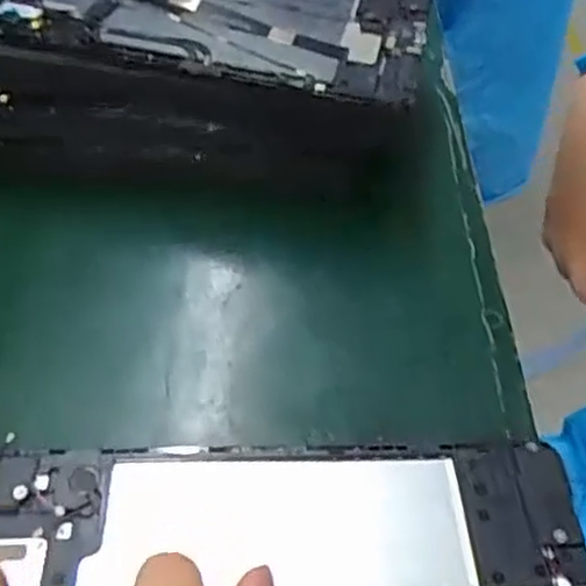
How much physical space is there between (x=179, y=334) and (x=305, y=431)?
77 mm

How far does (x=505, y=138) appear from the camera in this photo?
105.9cm

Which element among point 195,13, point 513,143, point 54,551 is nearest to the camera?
point 54,551

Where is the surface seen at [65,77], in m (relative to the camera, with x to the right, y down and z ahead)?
(-0.120, -0.113, 0.380)

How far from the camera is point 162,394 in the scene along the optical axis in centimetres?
34.0

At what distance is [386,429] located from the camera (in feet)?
1.090

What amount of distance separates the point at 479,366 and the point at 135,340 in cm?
16.6

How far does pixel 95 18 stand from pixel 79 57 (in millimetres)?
39

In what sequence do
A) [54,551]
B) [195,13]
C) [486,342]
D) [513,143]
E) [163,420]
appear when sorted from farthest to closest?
1. [513,143]
2. [195,13]
3. [486,342]
4. [163,420]
5. [54,551]

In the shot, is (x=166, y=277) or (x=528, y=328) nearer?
(x=166, y=277)

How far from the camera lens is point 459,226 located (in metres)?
0.419

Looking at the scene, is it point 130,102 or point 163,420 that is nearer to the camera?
point 163,420

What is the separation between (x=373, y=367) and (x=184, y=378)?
0.091 metres

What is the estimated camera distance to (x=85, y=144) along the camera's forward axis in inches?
15.51

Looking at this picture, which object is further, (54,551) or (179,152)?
(179,152)

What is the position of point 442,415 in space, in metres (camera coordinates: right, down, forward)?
(0.068, 0.055, 0.336)

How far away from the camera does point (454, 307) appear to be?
1.259 feet

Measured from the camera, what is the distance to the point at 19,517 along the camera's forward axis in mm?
270

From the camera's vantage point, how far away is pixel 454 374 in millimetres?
355

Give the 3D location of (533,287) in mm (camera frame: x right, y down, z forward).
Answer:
(420, -9, 1270)

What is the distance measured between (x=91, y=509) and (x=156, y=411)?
70 mm

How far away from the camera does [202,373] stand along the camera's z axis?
0.344 m

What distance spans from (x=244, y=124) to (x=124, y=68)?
6.9 cm
